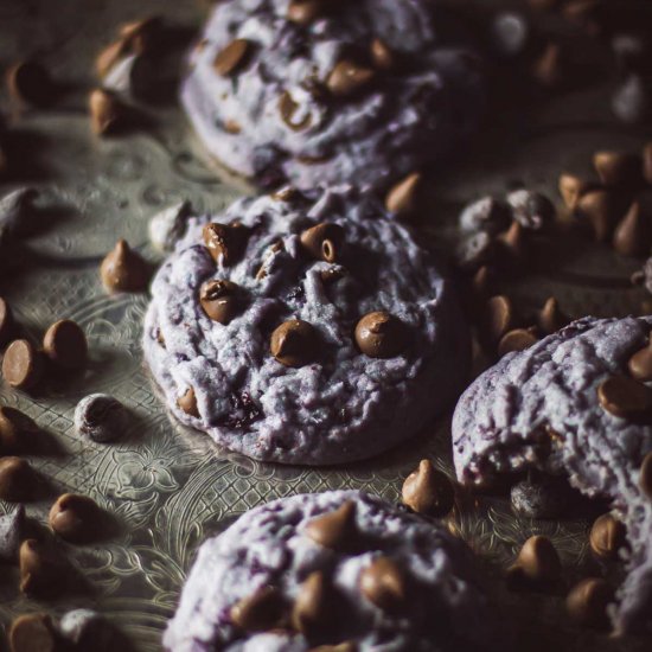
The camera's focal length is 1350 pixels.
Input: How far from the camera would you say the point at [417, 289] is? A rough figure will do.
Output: Close to 0.31 meters.
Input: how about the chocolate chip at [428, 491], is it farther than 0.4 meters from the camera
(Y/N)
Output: N
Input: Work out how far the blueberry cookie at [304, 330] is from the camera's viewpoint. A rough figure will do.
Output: Close to 0.29 meters.
